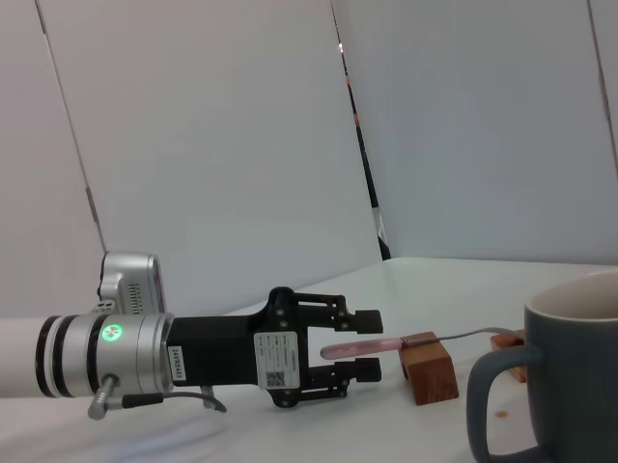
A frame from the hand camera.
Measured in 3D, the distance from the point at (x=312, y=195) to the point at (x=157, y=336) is 54.1 centimetres.
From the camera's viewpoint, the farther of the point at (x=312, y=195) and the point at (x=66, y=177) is the point at (x=312, y=195).
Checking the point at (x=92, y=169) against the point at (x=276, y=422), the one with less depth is the point at (x=276, y=422).
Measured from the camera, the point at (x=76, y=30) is 75.5 centimetres away.
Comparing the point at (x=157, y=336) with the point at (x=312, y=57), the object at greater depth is the point at (x=312, y=57).
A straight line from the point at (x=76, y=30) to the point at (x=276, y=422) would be 58.8 centimetres long.
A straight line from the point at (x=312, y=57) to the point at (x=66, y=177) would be 39.9 centimetres long.
